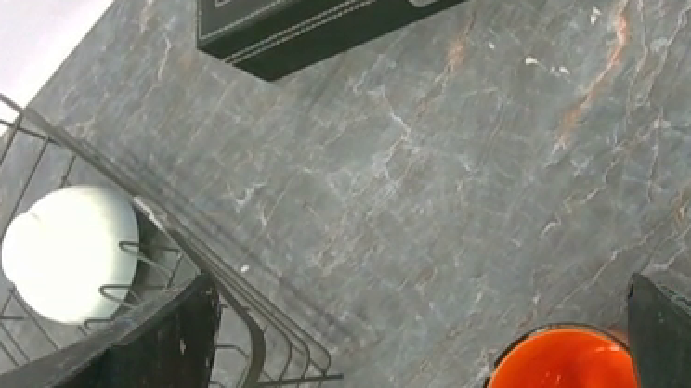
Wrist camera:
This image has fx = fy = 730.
- Because of the white bowl seen at column 64, row 255, which side of the frame is the safe lane, right or left?
- right
- Which half of the picture would contain the white bowl seen at column 64, row 255, left or right, after a flip that keeps the left and right edges where they are?
- left
